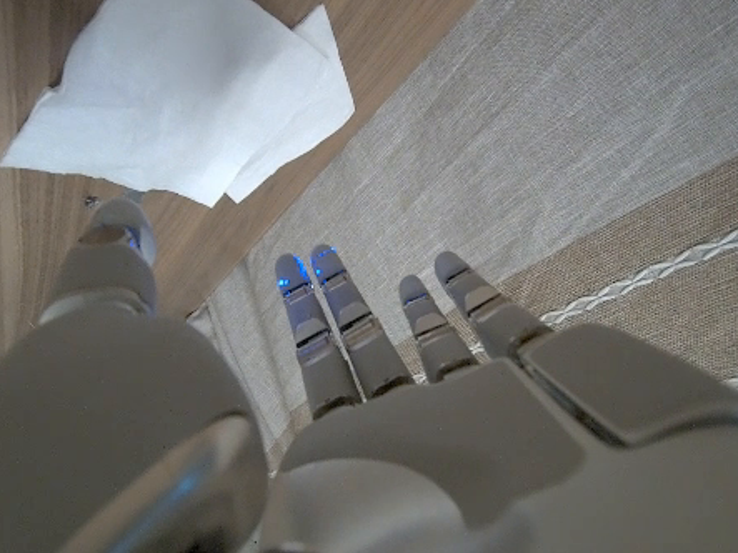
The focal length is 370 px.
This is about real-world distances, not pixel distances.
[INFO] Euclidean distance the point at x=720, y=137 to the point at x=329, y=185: 0.381 m
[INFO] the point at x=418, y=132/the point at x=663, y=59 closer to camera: the point at x=663, y=59
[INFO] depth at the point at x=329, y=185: 0.509 m
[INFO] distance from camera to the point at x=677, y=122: 0.299 m
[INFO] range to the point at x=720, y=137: 0.289 m
